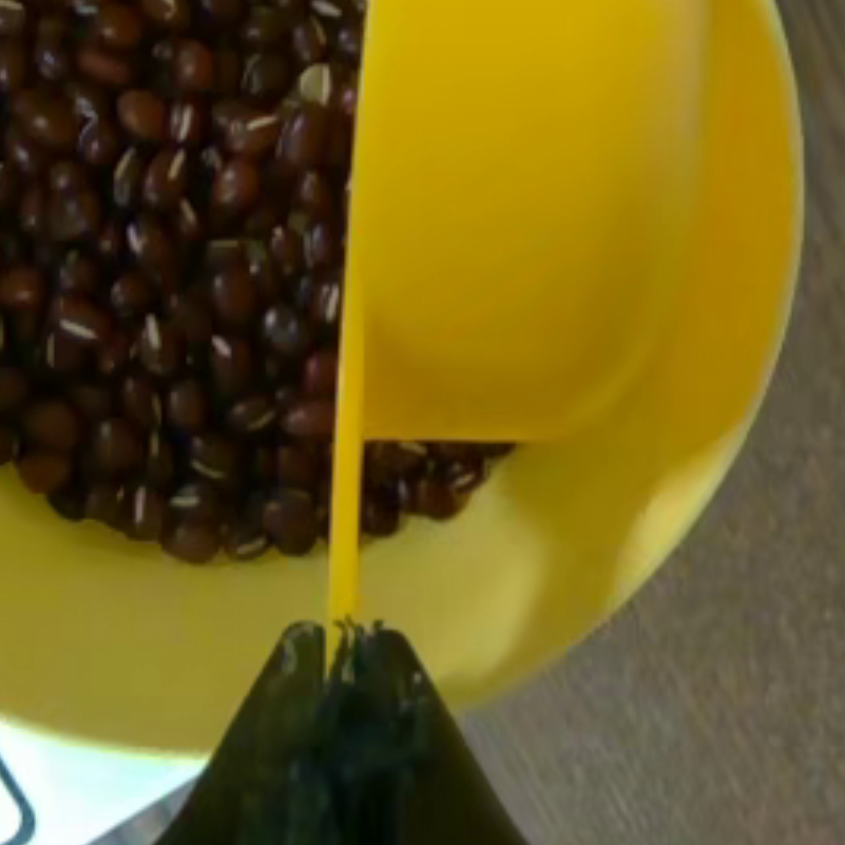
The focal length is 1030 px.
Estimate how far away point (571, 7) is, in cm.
9.5
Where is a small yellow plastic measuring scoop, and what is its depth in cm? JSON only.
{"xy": [530, 87], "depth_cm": 9.4}
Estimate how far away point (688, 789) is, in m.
0.186
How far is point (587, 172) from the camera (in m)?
0.096
